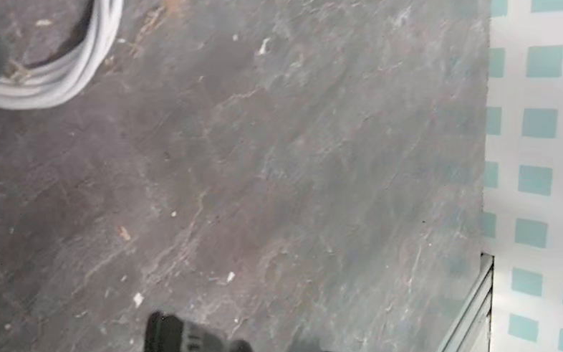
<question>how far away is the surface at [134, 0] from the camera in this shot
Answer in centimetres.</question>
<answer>About 15.2 cm.</answer>
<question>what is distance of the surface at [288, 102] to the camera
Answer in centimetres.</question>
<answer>About 23.6 cm.</answer>
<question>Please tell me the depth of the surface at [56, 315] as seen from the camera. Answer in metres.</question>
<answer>About 0.138 m.</answer>
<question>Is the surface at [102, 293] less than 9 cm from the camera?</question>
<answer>No.</answer>
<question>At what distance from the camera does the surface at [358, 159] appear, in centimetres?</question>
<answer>About 30.7 cm.</answer>
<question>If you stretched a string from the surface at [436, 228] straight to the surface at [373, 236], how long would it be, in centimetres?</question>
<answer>About 13.0 cm.</answer>
